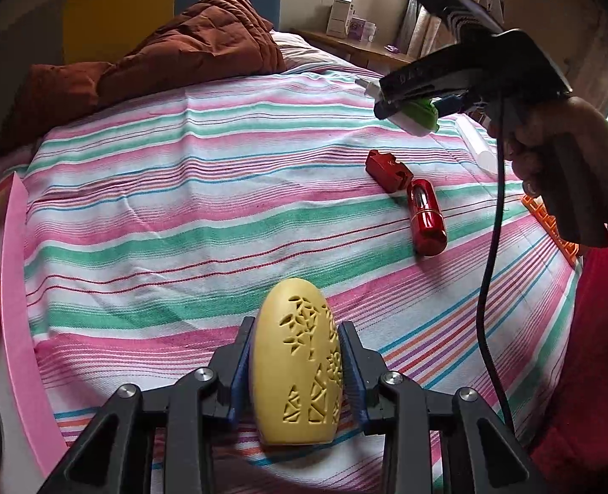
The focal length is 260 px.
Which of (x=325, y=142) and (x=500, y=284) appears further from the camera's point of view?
(x=325, y=142)

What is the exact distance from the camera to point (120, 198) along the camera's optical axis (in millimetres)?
154

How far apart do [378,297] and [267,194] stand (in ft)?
0.338

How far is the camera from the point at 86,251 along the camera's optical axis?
0.398ft

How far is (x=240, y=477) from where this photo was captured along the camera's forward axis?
0.071m

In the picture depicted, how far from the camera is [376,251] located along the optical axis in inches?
6.61

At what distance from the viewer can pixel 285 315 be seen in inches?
3.76

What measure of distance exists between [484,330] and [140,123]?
371 mm

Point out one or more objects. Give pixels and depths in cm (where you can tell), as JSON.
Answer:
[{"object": "pink tray", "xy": [15, 301]}, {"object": "striped bed", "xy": [172, 200], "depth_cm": 16.2}, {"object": "red block", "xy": [388, 172], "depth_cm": 21.0}]

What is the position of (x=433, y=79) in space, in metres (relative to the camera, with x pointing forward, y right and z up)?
(0.127, 0.084, 0.109)

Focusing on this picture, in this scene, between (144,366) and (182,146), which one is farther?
(182,146)

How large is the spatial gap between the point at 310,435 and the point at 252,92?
1.200ft

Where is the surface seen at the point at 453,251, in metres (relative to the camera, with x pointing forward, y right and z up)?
(0.184, 0.121, -0.002)

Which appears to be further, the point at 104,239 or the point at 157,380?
the point at 104,239

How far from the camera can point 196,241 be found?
14.5 centimetres

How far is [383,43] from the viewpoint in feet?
3.810

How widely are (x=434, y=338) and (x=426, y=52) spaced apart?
66.20 inches

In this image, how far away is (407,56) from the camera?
92.8 centimetres
